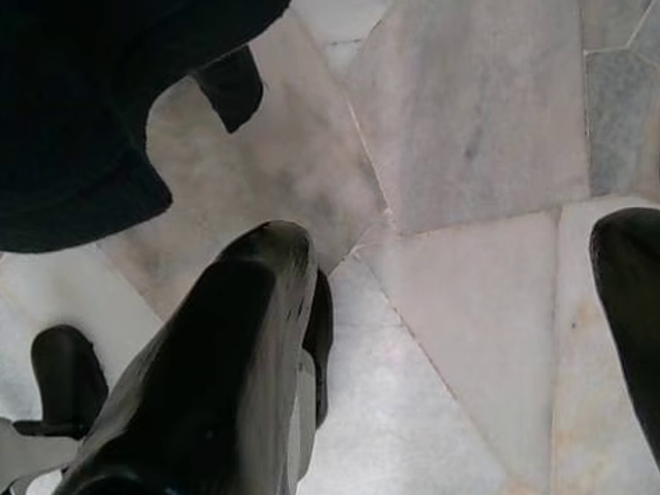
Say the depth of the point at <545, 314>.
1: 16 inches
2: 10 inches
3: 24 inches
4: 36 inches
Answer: 3
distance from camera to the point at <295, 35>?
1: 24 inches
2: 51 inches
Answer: 1
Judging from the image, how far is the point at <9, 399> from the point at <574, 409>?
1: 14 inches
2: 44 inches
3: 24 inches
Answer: 3
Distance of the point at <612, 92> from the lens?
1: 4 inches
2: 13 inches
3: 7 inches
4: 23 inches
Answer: 4
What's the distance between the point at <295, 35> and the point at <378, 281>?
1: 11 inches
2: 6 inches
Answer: 1
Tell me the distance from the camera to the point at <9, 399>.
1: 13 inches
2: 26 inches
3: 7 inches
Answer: 2
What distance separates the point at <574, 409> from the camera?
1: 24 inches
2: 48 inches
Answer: 1
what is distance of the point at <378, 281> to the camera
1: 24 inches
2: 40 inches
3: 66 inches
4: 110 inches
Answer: 1
